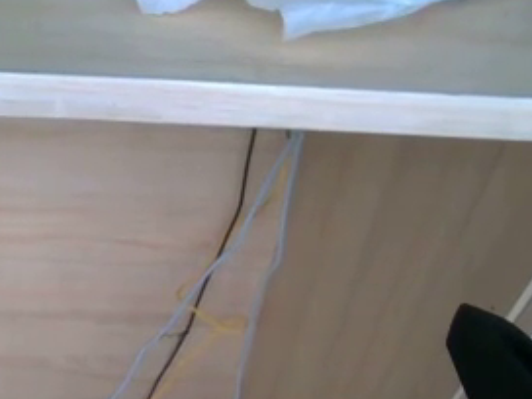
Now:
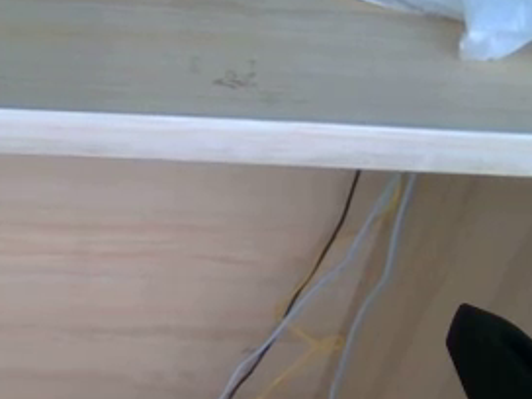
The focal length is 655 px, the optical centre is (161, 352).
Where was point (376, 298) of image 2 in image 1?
[277, 280]
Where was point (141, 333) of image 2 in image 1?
[58, 317]
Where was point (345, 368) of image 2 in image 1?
[258, 352]
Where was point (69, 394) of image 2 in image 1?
out of view
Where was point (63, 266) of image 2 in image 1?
out of view
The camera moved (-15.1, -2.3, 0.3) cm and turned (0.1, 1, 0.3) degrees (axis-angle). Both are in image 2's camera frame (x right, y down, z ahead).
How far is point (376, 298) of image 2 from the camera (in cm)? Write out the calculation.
In image 1: (277, 280)
Lens distortion: small
Corrected for the turn = (277, 280) rotated by (-0.1, -1, -0.3) degrees = (265, 281)
Parallax in x = 265 - 376 = -111 px
Pixels from centre = 265 - 161 = 104 px
Depth = (focal length * move right - pixels from centre * move ahead) / parallax = (655 * (-15.1) - 104 * 0.3) / (-111) = (-9890.5 - 31.2) / (-111) = -9921.7 / (-111) = 89.4 cm
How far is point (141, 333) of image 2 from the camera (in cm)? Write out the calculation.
In image 1: (58, 317)
Lens distortion: small
Corrected for the turn = (58, 317) rotated by (-0.1, -1, -0.3) degrees = (46, 319)
Parallax in x = 46 - 141 = -95 px
Pixels from centre = 46 - 161 = -115 px
Depth = (focal length * move right - pixels from centre * move ahead) / parallax = (655 * (-15.1) - (-115) * 0.3) / (-95) = (-9890.5 - (-34.5)) / (-95) = -9856 / (-95) = 103.7 cm
